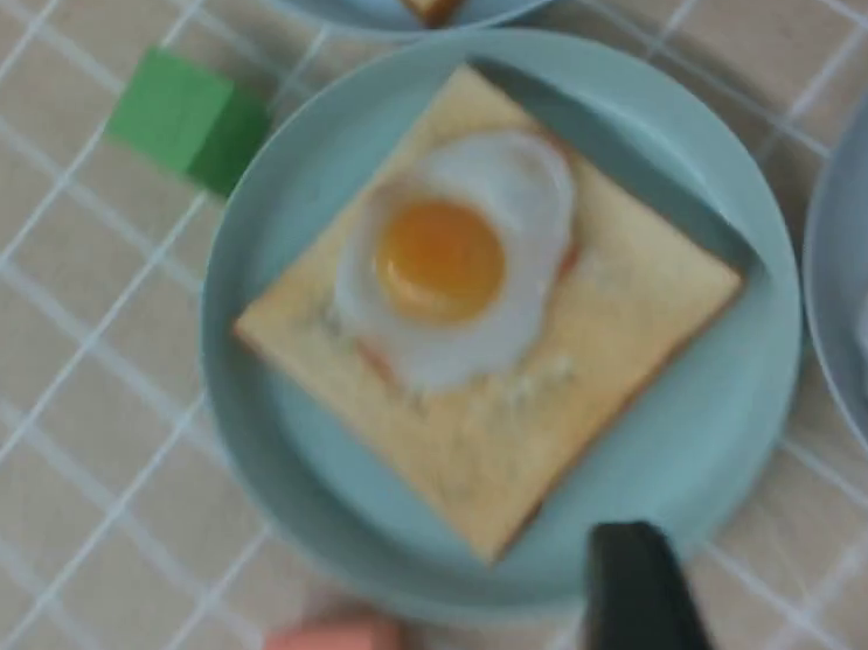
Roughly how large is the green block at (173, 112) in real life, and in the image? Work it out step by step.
True span ~ 4.7 cm
Edges: (127, 88), (254, 154)
Span in pixels = sqrt((254 - 127)**2 + (154 - 88)**2) = 143 px
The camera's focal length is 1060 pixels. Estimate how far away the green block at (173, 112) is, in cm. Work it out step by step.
Distance from the camera = focal length * true span / span in pixels = 1060 * 4.7 / 143 = 34.8 cm
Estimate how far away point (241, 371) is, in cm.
35.6
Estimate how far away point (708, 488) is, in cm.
31.3
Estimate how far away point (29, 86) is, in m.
0.397
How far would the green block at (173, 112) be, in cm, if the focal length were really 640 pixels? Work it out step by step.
Distance from the camera = focal length * true span / span in pixels = 640 * 4.7 / 143 = 21.0 cm
